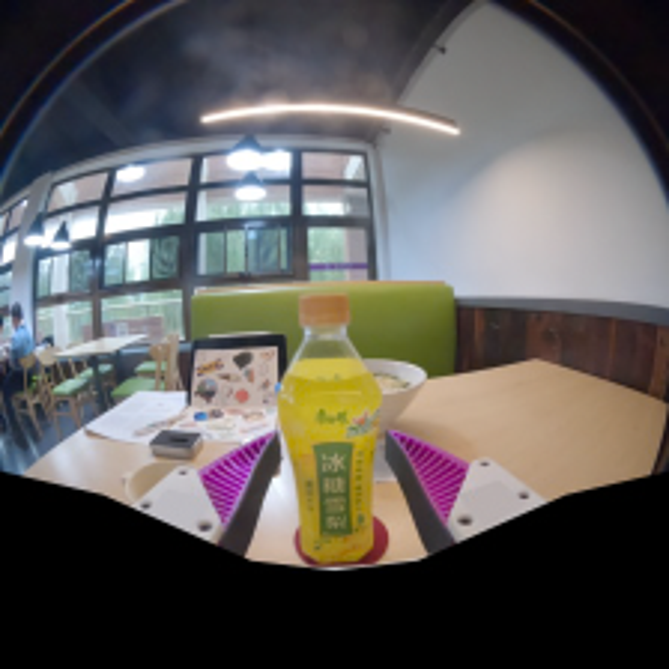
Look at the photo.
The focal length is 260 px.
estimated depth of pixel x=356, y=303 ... 1.3 m.
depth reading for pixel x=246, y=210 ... 2.9 m.
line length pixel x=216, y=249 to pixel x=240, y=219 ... 0.5 m.
